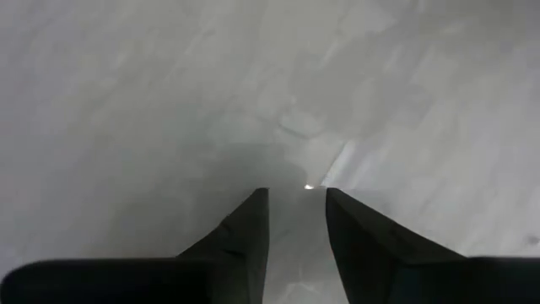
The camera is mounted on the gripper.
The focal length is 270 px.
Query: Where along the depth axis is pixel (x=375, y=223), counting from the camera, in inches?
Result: It's 3.0 inches away.
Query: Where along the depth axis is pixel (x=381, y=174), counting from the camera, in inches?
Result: It's 4.4 inches away.
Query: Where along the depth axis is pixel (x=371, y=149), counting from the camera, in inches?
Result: It's 4.5 inches away.
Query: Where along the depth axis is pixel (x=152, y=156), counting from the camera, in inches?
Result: It's 4.1 inches away.
